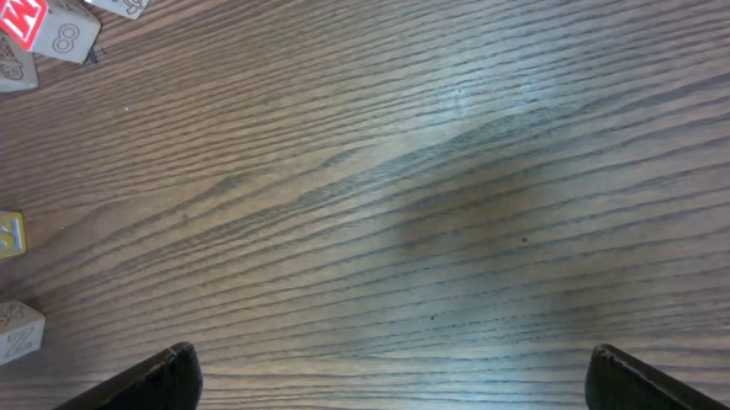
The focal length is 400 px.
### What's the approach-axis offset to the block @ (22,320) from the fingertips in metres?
0.154 metres.

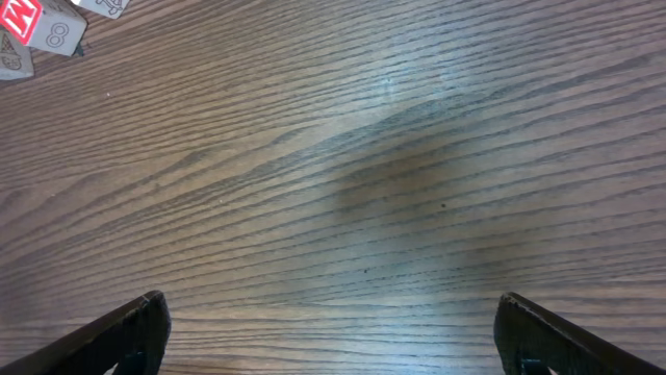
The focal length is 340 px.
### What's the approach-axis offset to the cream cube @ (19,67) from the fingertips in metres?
0.198 metres.

